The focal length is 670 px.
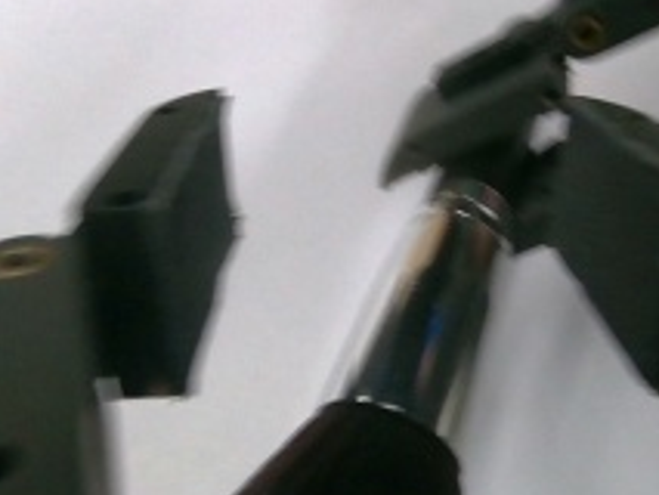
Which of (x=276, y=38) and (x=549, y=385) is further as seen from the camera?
(x=276, y=38)

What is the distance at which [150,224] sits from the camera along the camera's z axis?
0.08 metres

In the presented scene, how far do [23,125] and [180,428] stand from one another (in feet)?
0.35

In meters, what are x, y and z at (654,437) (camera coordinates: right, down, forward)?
(0.089, 0.052, 0.183)

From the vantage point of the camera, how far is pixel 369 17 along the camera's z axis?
0.732 ft

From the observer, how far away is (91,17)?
0.729ft

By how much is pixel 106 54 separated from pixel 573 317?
16.7 cm

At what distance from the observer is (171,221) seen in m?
0.08

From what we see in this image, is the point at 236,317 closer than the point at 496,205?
No

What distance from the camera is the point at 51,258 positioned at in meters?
0.08

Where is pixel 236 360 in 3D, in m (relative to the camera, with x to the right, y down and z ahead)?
(-0.025, 0.031, 0.189)

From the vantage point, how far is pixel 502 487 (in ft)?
0.59

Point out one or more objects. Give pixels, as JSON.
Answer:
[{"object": "makeup brush", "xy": [428, 304]}]

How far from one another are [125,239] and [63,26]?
0.17 metres

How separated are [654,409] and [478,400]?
4.9 centimetres

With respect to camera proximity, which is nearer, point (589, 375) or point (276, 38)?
point (589, 375)

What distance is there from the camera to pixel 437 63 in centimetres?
21.8

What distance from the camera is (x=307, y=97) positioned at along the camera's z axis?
0.21 m
